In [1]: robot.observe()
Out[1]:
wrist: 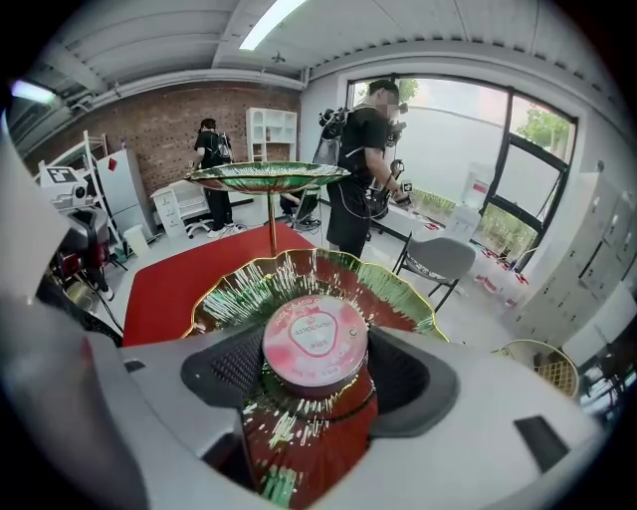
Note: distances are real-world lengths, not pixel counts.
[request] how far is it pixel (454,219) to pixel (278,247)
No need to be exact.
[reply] 6 ft
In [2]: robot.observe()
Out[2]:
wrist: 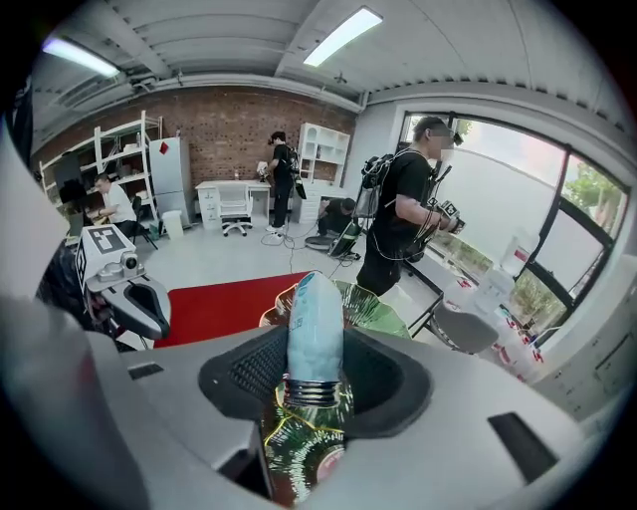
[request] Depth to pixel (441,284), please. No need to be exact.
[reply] 6 ft
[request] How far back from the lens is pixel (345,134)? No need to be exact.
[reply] 9 ft
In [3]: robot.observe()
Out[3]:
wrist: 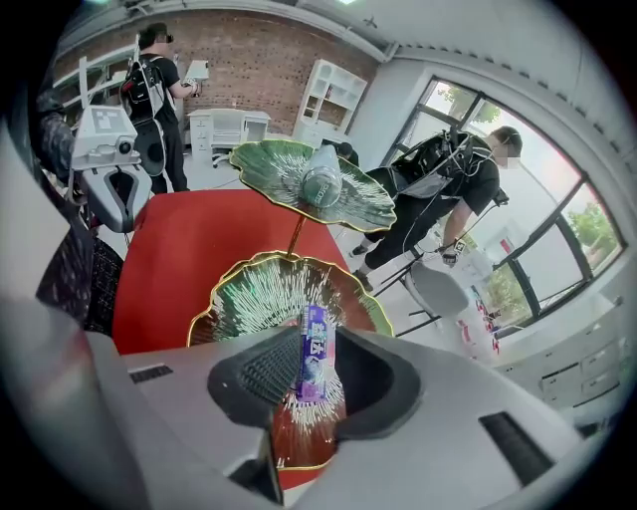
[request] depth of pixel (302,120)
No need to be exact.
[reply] 7 ft
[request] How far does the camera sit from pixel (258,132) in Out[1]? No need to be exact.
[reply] 8 ft
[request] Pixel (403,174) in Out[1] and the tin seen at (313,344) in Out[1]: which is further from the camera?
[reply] pixel (403,174) in Out[1]
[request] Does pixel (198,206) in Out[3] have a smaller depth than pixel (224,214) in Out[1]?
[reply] yep
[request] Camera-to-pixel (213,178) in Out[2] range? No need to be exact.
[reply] 8 ft
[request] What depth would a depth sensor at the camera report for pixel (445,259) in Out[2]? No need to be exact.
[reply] 6 ft
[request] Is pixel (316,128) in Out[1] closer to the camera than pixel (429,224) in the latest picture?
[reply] nope
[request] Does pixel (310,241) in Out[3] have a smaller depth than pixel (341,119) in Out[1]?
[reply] yep
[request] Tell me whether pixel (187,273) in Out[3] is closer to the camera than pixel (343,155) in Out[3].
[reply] yep
